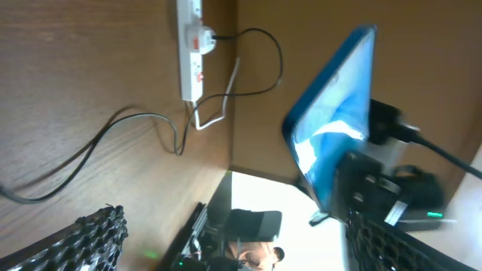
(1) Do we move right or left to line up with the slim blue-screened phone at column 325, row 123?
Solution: Right
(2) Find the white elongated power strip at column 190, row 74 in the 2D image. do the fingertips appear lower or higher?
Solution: Lower
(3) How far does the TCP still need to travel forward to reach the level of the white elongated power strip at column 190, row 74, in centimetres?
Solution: Around 43.0 centimetres
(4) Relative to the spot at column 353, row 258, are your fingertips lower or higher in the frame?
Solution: Higher
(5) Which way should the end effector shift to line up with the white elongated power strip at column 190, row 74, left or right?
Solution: Left
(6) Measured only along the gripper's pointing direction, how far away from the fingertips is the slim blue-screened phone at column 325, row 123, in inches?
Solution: Around 2.4 inches
